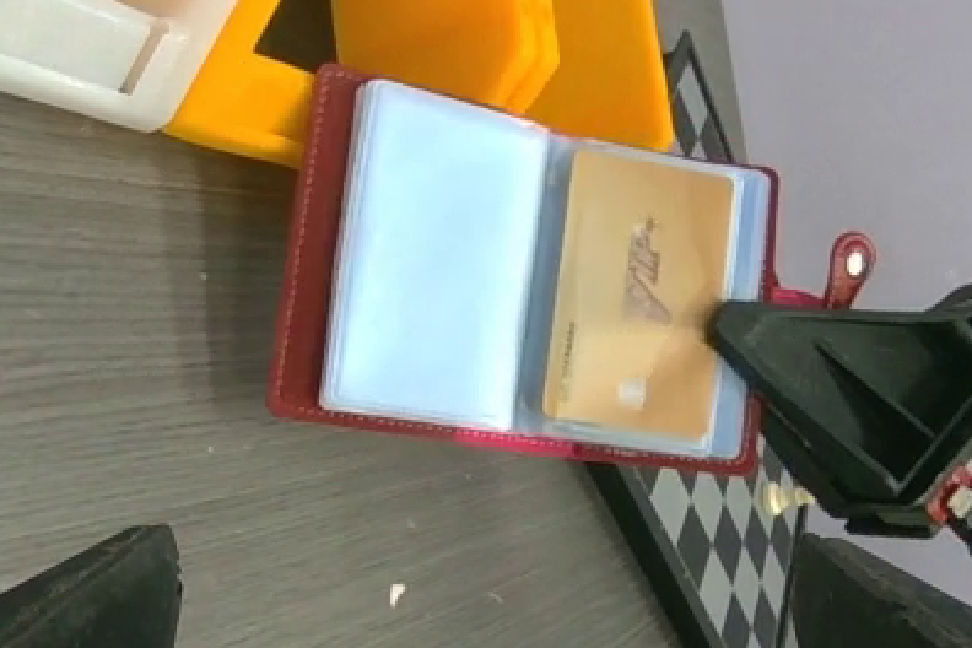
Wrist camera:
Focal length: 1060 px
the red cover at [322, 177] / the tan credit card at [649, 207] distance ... 4.0 inches
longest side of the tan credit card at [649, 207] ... 3.4 inches
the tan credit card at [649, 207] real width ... 2.1 inches
